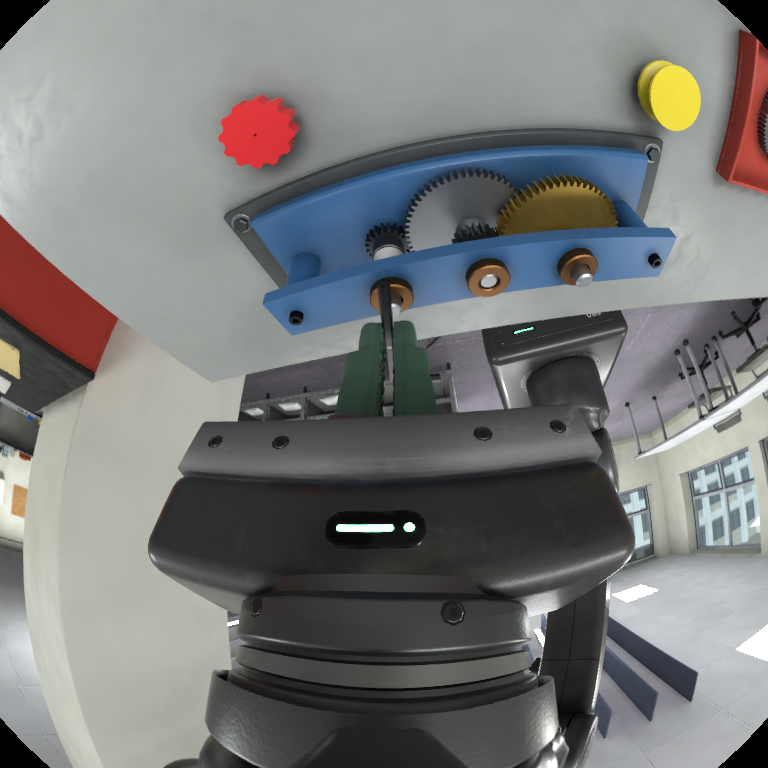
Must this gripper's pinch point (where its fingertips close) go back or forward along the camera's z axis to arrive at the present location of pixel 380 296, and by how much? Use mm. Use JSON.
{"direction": "back", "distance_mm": 29}

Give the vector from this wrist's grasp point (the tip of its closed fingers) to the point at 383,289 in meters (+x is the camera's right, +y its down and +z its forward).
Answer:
(-0.003, -0.016, -0.034)

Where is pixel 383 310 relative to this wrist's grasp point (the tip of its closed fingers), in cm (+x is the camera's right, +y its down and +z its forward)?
(-0.3, -1.0, -2.1)

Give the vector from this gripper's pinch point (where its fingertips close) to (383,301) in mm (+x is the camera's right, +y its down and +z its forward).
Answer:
(-3, -13, -27)

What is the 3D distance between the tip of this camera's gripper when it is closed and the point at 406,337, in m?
0.024

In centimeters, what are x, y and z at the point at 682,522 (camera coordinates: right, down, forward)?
(586.7, 272.2, 351.6)

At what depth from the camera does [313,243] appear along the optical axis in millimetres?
209

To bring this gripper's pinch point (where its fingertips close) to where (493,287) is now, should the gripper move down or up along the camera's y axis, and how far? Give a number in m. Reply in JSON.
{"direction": "up", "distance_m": 0.034}

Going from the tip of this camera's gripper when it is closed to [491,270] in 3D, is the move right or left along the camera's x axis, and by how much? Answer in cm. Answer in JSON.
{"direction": "right", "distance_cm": 5.8}

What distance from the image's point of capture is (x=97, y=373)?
55.6 centimetres

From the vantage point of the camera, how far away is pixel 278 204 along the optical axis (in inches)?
7.39

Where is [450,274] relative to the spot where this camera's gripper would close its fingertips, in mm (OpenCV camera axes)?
(37, -41, 10)

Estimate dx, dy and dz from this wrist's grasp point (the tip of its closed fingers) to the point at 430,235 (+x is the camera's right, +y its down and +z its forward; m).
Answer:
(0.030, -0.079, 0.033)

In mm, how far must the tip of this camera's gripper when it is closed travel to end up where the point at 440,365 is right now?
2078

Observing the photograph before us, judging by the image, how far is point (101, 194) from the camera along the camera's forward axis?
141mm

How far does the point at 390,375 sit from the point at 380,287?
0.081m

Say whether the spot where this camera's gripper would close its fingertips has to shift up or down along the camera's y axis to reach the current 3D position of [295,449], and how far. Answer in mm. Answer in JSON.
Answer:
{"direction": "down", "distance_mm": 41}

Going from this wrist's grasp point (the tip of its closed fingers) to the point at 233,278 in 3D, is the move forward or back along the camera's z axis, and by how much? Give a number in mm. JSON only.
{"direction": "forward", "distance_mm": 97}
